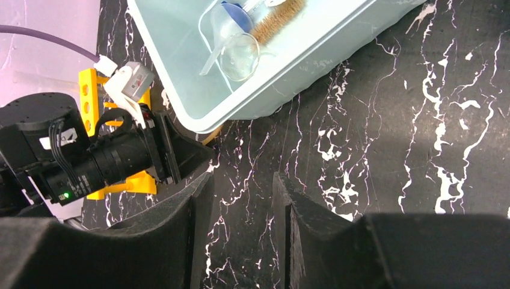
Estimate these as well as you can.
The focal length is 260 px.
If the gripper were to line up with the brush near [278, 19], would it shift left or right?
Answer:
My answer: right.
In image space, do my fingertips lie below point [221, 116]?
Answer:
Yes.
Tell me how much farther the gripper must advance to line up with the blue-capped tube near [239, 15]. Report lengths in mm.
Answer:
Estimated 279 mm.
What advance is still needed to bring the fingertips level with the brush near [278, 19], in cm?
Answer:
Around 27.2 cm to go.
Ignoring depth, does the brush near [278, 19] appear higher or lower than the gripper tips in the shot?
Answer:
The brush near [278, 19] is higher in the shot.
